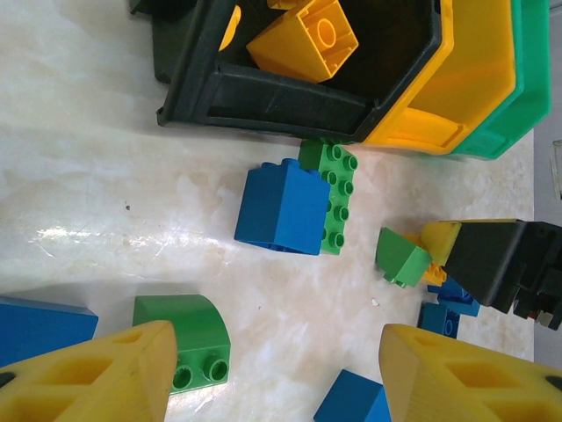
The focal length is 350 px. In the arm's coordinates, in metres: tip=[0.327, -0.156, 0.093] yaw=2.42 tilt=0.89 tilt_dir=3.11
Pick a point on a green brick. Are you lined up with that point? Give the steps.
Green brick: pixel (202, 336)
Going straight down, the gripper lands at: (164, 302)
Gap right in the image ~ 0.008 m
Gap up in the image ~ -0.013 m
Image right, in the arm's axes = (cos(yaw), sin(yaw)) = (cos(2.42), sin(2.42)) = (-0.751, 0.661)
Image up, in the arm's axes = (-sin(yaw), cos(yaw)) = (-0.661, -0.751)
Move = gap right * image right + gap up * image up = 0.008 * (-0.751, 0.661) + (-0.013) * (-0.661, -0.751) = (0.003, 0.015) m
Goal = tip + move = (0.327, -0.156) + (0.003, 0.015) = (0.330, -0.141) m
Distance to move = sqrt(0.003**2 + 0.015**2) = 0.015 m
Lined up (within 0.02 m)? 0.015 < 0.02, so yes
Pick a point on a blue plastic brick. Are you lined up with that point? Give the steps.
Blue plastic brick: pixel (282, 215)
Going straight down, the gripper lands at: (164, 302)
Gap right in the image ~ 0.045 m
Gap up in the image ~ 0.037 m
Image right, in the arm's axes = (cos(yaw), sin(yaw)) = (cos(2.42), sin(2.42)) = (-0.751, 0.661)
Image up, in the arm's axes = (-sin(yaw), cos(yaw)) = (-0.661, -0.751)
Move = gap right * image right + gap up * image up = 0.045 * (-0.751, 0.661) + 0.037 * (-0.661, -0.751) = (-0.058, 0.002) m
Goal = tip + move = (0.327, -0.156) + (-0.058, 0.002) = (0.269, -0.154) m
Distance to move = sqrt((-0.058)**2 + 0.002**2) = 0.058 m
Lined up (within 0.02 m)? 0.058 >= 0.02, so no
